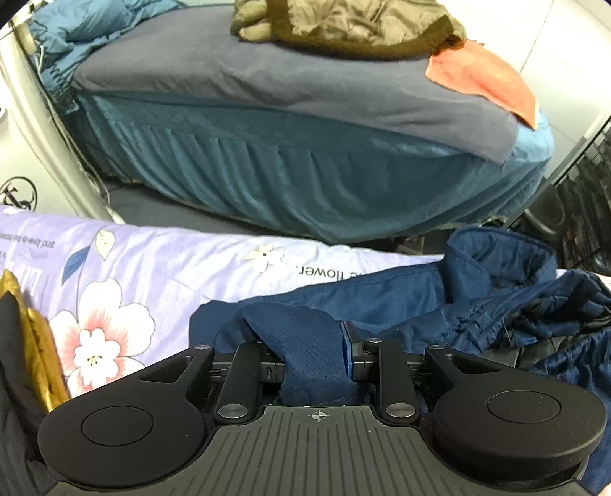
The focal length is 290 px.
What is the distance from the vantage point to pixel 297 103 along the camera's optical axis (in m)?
0.524

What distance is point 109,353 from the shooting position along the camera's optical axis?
0.228m

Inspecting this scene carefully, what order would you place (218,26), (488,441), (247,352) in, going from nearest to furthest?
1. (488,441)
2. (247,352)
3. (218,26)

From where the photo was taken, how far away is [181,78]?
546mm

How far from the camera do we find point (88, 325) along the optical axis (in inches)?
9.34

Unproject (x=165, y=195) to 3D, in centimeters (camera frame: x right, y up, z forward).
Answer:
(-60.4, 25.9, 103.1)

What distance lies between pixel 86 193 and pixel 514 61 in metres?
1.603

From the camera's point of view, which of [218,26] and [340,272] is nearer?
[340,272]

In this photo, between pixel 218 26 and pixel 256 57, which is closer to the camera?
pixel 256 57

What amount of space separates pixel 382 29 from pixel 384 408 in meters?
0.745

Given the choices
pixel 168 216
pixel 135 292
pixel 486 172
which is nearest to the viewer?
pixel 135 292

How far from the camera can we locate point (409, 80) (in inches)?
18.29

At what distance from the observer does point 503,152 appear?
1.437 feet

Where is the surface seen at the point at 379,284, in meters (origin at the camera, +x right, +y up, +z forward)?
(0.061, -0.023, 0.263)

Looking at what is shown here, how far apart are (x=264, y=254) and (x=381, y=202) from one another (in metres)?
0.439

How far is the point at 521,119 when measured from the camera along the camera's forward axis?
1.412ft

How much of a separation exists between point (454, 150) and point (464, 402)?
532mm

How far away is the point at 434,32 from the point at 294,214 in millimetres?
659

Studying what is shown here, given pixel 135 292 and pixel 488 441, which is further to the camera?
pixel 135 292

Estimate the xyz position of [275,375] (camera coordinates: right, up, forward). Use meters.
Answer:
(-0.014, -0.043, 0.101)

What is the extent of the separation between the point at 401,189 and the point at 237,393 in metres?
0.611

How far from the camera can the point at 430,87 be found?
1.496 feet

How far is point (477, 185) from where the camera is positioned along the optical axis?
0.528 m
